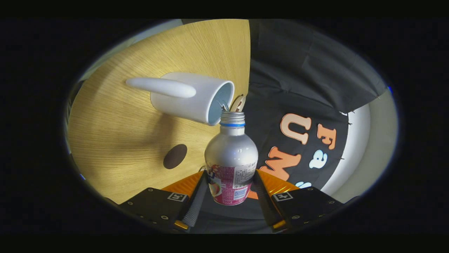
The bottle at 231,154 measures 6 cm across.
